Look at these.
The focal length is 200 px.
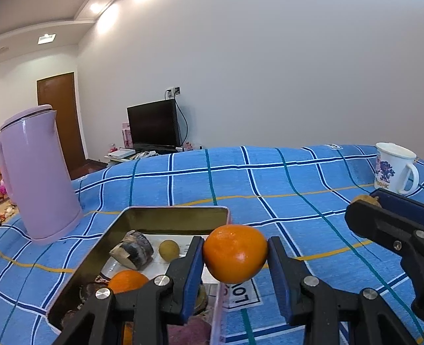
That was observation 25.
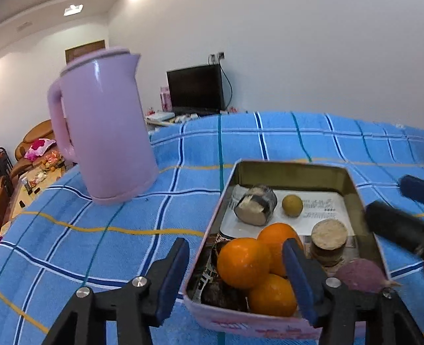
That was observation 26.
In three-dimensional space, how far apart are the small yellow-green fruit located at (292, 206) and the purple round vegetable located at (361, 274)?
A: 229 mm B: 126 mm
B
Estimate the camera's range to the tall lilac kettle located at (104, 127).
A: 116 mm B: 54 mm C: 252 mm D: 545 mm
C
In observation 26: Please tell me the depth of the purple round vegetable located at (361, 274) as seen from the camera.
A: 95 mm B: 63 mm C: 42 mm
A
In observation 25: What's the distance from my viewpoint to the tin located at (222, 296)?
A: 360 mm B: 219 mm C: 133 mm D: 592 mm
C
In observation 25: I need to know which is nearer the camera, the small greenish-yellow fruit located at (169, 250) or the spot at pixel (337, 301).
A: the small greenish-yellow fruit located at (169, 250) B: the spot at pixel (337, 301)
B
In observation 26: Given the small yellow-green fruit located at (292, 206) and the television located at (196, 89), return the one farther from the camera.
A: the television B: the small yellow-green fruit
A
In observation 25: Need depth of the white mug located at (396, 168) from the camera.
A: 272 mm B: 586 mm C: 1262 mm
A
